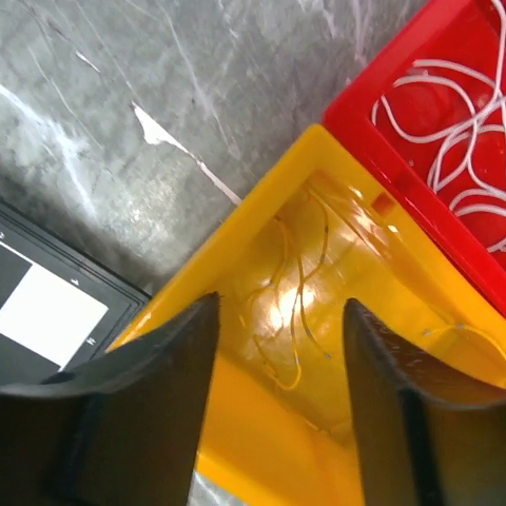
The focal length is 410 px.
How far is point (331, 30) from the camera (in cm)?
19.5
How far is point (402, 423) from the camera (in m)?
0.067
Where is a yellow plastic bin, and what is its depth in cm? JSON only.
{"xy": [317, 237], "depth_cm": 21.6}
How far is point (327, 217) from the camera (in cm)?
21.4
